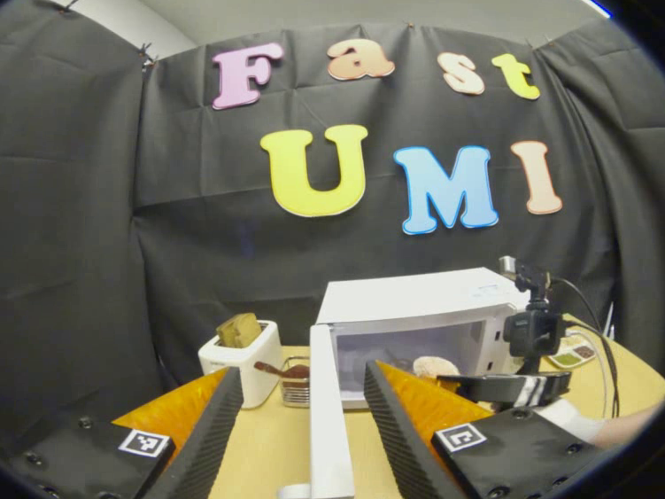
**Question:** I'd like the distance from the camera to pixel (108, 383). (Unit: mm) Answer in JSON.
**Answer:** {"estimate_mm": 588}

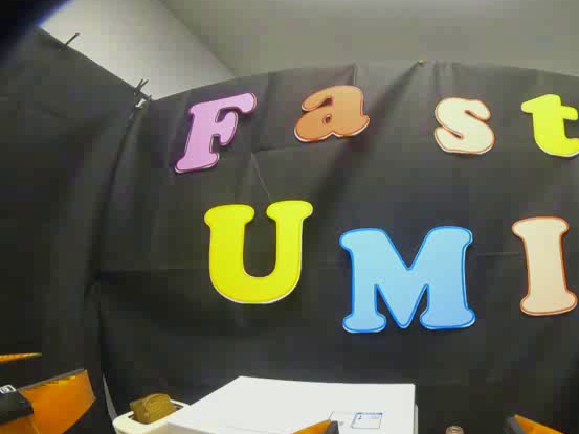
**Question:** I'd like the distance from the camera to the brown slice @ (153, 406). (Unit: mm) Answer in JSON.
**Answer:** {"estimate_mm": 597}

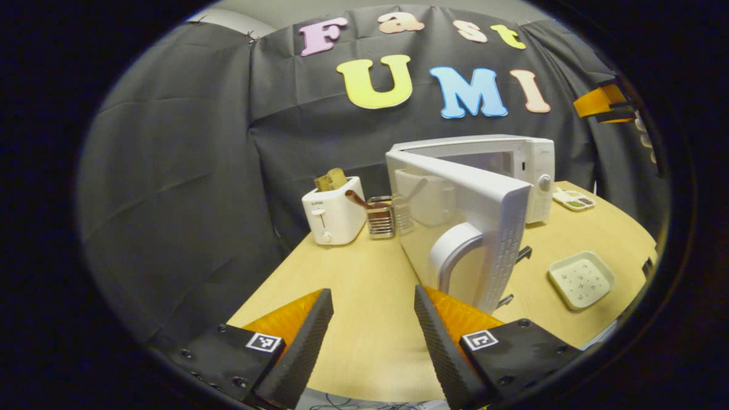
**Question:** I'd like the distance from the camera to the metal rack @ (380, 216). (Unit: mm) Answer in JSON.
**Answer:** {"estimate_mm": 557}

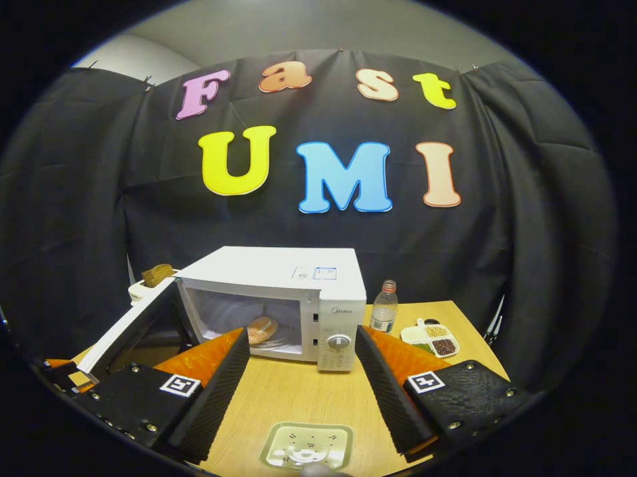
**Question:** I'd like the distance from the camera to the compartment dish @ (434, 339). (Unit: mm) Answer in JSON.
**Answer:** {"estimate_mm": 446}

